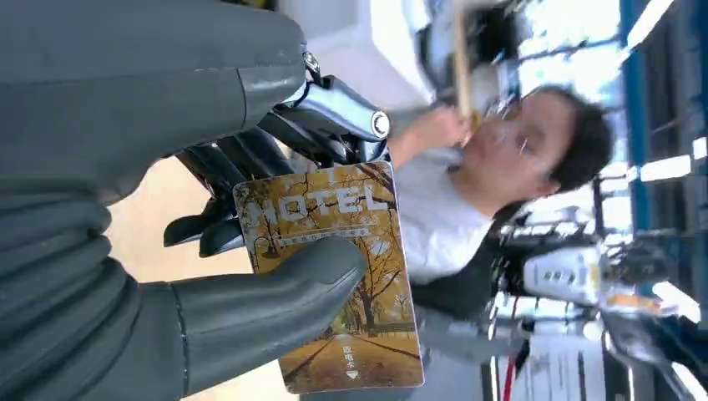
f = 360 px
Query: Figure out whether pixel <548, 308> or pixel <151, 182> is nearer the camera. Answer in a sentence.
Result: The closer one is pixel <151, 182>.
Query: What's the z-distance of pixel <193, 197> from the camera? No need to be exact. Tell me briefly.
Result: Depth: 42 centimeters.
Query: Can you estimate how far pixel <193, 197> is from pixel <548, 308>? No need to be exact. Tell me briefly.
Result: About 186 centimeters.
